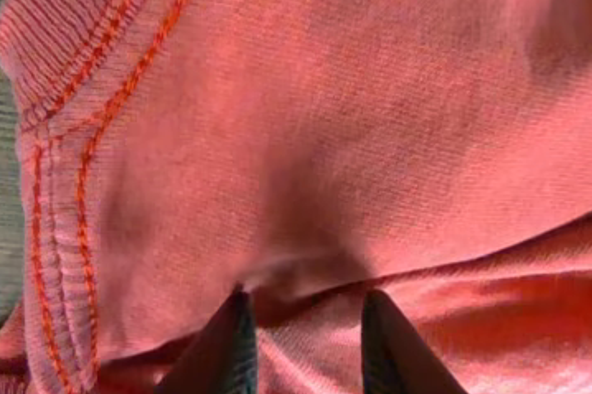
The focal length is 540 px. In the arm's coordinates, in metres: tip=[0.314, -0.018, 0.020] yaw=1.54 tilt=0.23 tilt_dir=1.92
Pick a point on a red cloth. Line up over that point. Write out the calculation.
Red cloth: pixel (357, 98)
Spot straight below the gripper: (290, 259)
Error right in the picture ~ 0.014 m
Error up in the picture ~ 0.033 m
Picture right, in the arm's axes = (cos(yaw), sin(yaw)) = (cos(1.54), sin(1.54)) = (0.031, 1.000)
Picture up, in the arm's axes = (-sin(yaw), cos(yaw)) = (-1.000, 0.031)
Move = error right * picture right + error up * picture up = 0.014 * (0.031, 1.000) + 0.033 * (-1.000, 0.031) = (-0.033, 0.015) m
Goal = tip + move = (0.314, -0.018) + (-0.033, 0.015) = (0.281, -0.003) m
Distance to move = sqrt((-0.033)**2 + 0.015**2) = 0.036 m
Lined up already (within 0.02 m)? 0.036 >= 0.02, so no
